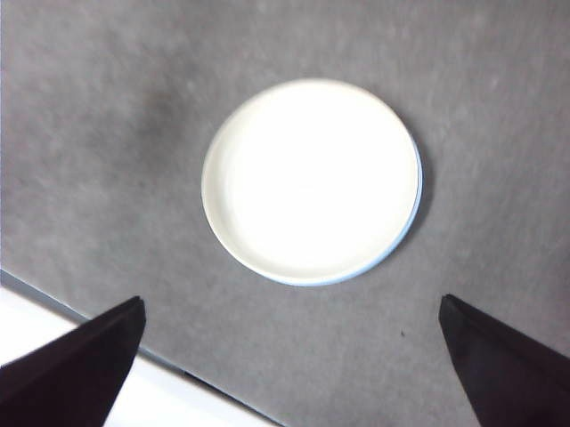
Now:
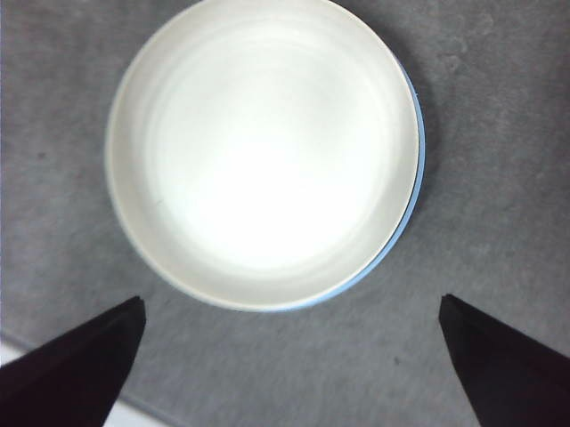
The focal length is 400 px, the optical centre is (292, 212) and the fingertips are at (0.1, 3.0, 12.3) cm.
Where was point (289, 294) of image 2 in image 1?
[316, 274]
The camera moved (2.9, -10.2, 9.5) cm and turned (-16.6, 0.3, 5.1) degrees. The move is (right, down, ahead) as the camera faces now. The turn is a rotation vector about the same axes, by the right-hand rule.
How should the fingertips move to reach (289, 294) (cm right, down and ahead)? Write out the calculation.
In image 1: (316, 274)
Lens distortion: small
With the camera's turn undone = (316, 274) rotated by (16.6, -0.3, -5.1) degrees = (314, 155)
Shift in y = 155 − 294 = -139 px
Pixels from centre = 155 − 212 = -57 px
Depth = (focal length × move down − pixels from centre × move ahead) ÷ shift = (400 × (-10.2) − (-57) × 9.5) ÷ (-139) = (-4080 − (-541.5)) ÷ (-139) = -3538.5 ÷ (-139) = 25.5 cm
Right of the camera = (x − centre x) × depth ÷ focal length = (289 − 292) × 25.5 ÷ 400 = -0.2 cm
Down from the camera = (y − centre y) × depth ÷ focal length = (294 − 212) × 25.5 ÷ 400 = 5.2 cm
Offset = (right, down, depth) − fingertips = (-0.2, 5.2, 25.5) − (0.1, 3.0, 12.3) = (-0.3, 2.2, 13.2) cm
Between the fingers? no
